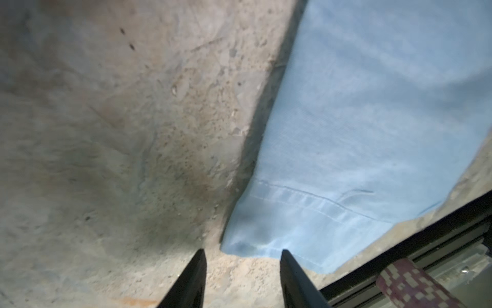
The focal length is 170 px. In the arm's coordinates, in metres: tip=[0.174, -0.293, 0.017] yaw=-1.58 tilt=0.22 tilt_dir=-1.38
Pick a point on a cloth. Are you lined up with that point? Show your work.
Cloth: at (380, 120)
Going straight down, the gripper lands at: (238, 244)
Offset right in the picture: about 0.065 m
Offset up in the picture: about 0.068 m
Picture right, in the arm's axes = (cos(yaw), sin(yaw)) = (cos(-1.58), sin(-1.58)) = (-0.009, -1.000)
Picture up, in the arm's axes = (-sin(yaw), cos(yaw)) = (1.000, -0.009)
Move = offset right * picture right + offset up * picture up = 0.065 * (-0.009, -1.000) + 0.068 * (1.000, -0.009) = (0.067, -0.066) m
Target = tip + move = (0.174, -0.293) + (0.067, -0.066) = (0.241, -0.359) m
Distance to move = sqrt(0.067^2 + (-0.066)^2) = 0.094 m
Lined up (within 0.02 m)? 0.094 >= 0.02, so no
